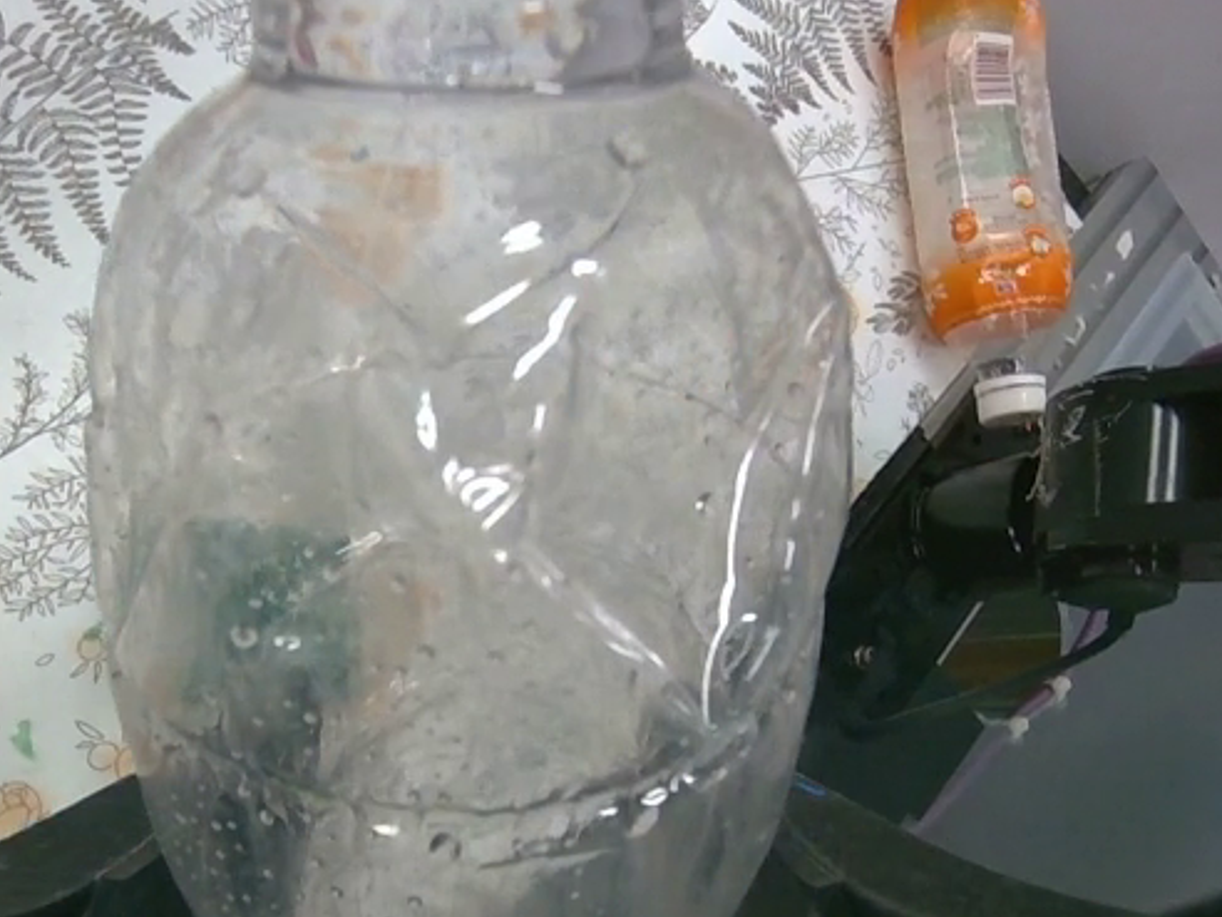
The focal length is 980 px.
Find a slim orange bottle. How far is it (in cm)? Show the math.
Pixel: (969, 41)
Edges: (906, 169), (1054, 151)
Size in the image = √((1054 − 906)² + (169 − 151)²) = 149 px
Real size ≈ 6.7 cm
Depth = focal length × real size / size in the image = 980 × 6.7 / 149 = 44.1 cm
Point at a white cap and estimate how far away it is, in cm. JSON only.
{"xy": [1009, 396], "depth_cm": 45.5}
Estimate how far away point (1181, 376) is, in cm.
34.1
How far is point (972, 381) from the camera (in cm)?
50.0
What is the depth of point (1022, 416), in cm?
46.3
